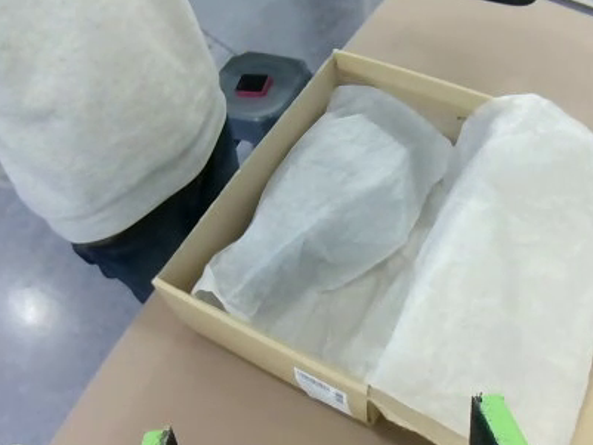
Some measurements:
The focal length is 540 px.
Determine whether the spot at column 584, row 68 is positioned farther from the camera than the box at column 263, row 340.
Yes.
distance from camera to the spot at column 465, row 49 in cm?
74.0
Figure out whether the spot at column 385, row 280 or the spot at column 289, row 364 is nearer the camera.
spot at column 289, row 364
